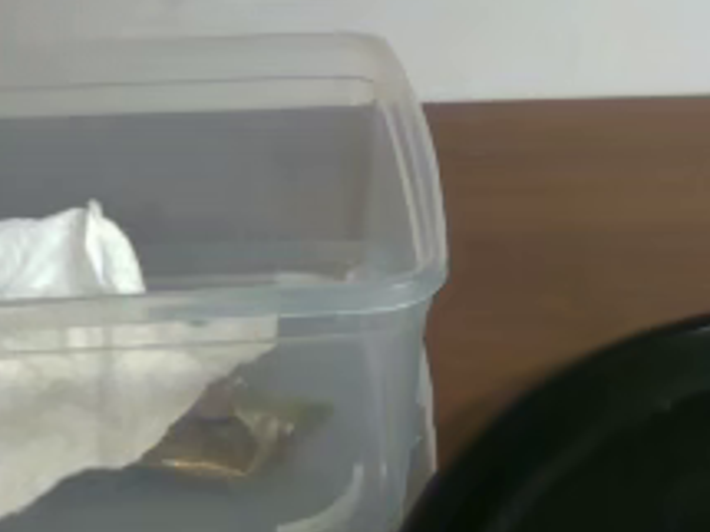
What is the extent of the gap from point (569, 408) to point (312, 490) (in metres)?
0.108

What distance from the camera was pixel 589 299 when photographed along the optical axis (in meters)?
0.452

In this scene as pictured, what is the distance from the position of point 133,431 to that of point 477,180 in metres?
0.290

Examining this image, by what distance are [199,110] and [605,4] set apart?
0.284 metres

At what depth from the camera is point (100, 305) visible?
0.852 ft

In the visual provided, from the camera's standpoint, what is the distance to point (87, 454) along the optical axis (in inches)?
11.88

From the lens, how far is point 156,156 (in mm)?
435

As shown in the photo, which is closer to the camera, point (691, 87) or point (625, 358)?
point (625, 358)

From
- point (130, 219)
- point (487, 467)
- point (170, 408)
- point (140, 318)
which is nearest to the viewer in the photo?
point (140, 318)

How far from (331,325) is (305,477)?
2.33 inches

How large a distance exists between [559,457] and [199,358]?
0.142 m

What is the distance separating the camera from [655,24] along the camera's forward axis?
61.1 centimetres

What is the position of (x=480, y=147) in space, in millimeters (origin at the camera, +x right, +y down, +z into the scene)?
(67, -64, 577)

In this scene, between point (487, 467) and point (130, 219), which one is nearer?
point (487, 467)

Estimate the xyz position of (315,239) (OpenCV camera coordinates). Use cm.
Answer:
(-1.7, -1.1, 46.1)

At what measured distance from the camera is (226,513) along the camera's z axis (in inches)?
12.25

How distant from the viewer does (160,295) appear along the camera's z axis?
0.856 ft

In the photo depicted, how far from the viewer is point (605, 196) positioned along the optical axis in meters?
0.528

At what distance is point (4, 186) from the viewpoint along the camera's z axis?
1.416ft

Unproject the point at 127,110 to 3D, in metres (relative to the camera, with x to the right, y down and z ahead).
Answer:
(-0.090, -0.061, 0.421)

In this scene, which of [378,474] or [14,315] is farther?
[378,474]

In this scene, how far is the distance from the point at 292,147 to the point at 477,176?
0.142 metres

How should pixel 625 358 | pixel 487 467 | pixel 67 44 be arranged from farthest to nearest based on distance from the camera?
pixel 67 44, pixel 625 358, pixel 487 467
